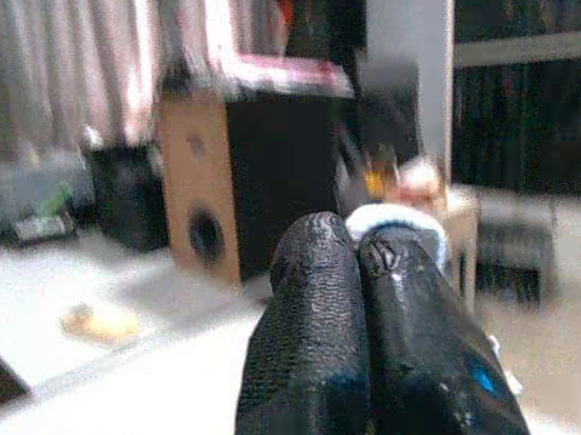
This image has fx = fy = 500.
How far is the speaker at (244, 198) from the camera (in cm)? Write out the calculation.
Physical span ≈ 33.3 cm
Opposite edges: (240, 282), (251, 89)
Apparent span = √((251 − 240)² + (282 − 89)²) = 193 px
Distance = focal length × physical span ÷ apparent span = 500 × 33.3 ÷ 193 = 86.3 cm
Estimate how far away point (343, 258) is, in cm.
8.0
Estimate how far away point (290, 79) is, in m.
0.912
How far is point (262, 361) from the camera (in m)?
0.064
